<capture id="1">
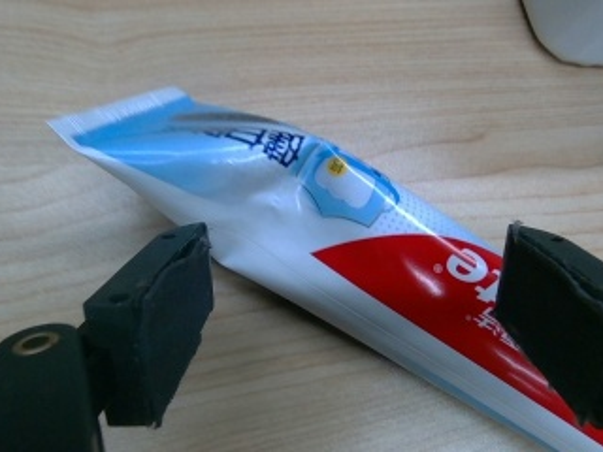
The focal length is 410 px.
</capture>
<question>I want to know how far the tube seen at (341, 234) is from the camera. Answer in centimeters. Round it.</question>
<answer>11 centimetres</answer>
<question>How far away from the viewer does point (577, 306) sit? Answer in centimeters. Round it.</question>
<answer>7 centimetres</answer>
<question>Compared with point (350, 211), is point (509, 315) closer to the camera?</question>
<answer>yes</answer>
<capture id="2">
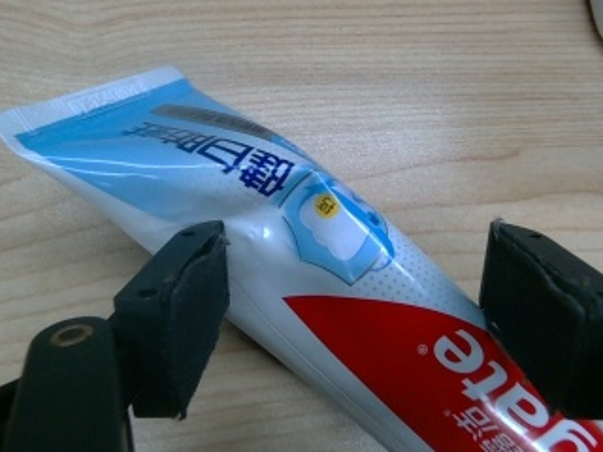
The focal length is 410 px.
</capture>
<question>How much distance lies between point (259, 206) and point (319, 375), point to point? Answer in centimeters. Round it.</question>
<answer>4 centimetres</answer>
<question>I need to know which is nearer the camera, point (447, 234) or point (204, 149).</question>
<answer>point (204, 149)</answer>
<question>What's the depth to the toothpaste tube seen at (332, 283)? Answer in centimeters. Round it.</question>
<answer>10 centimetres</answer>
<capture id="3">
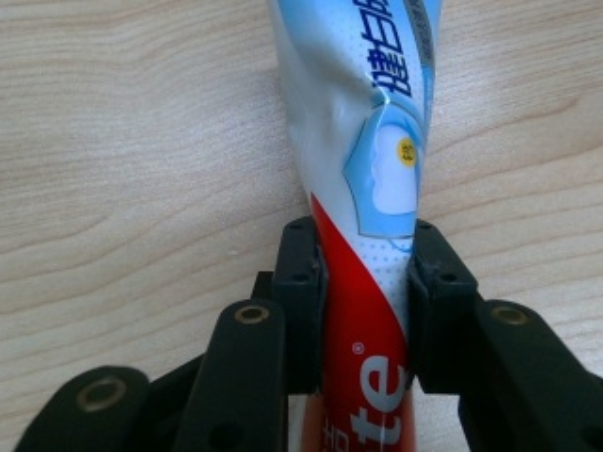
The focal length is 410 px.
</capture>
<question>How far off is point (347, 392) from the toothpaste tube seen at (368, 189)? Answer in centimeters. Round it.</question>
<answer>4 centimetres</answer>
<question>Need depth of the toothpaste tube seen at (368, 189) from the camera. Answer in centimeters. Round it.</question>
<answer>8 centimetres</answer>
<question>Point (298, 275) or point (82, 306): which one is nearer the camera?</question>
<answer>point (298, 275)</answer>
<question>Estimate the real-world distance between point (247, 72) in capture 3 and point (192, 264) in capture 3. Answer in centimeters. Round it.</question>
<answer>6 centimetres</answer>
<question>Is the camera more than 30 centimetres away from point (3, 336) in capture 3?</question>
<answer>no</answer>
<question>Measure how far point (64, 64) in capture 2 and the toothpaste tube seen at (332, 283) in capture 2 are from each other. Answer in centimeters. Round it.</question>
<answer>10 centimetres</answer>
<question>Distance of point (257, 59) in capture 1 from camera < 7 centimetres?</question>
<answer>no</answer>
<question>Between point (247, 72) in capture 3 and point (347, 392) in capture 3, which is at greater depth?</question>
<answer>point (247, 72) in capture 3</answer>
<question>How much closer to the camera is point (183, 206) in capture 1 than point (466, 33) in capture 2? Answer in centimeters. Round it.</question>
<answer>4 centimetres</answer>
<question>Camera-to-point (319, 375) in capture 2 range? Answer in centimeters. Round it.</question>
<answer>10 centimetres</answer>
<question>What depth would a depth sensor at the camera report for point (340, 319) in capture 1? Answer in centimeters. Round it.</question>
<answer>12 centimetres</answer>
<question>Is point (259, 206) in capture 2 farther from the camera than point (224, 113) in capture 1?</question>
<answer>no</answer>
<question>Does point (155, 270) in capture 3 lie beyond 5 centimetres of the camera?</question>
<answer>yes</answer>
